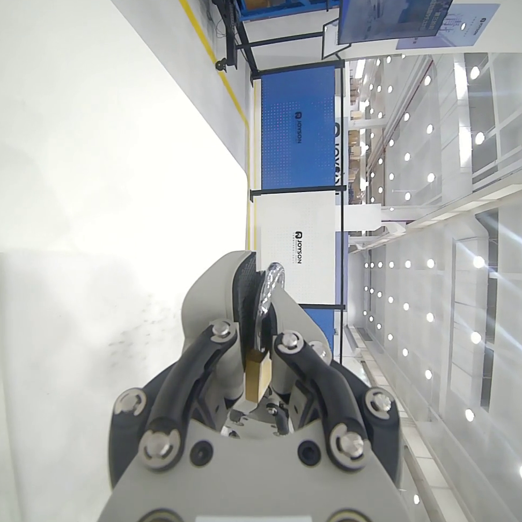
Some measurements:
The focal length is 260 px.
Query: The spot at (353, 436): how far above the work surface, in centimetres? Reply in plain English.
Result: It's 20.5 cm up.
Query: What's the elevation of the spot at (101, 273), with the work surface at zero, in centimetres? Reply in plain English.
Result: It's 0.0 cm up.
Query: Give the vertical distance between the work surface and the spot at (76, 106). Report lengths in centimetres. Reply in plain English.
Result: Its height is 0.0 cm.
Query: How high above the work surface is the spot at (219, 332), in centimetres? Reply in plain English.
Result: It's 16.2 cm up.
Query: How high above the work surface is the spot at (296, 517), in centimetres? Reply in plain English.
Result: It's 19.4 cm up.
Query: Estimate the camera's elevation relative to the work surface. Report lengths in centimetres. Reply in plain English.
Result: The camera is at 19.6 cm.
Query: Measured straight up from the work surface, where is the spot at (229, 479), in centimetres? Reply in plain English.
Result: It's 17.8 cm up.
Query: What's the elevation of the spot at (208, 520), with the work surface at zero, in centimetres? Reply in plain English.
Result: Its height is 17.6 cm.
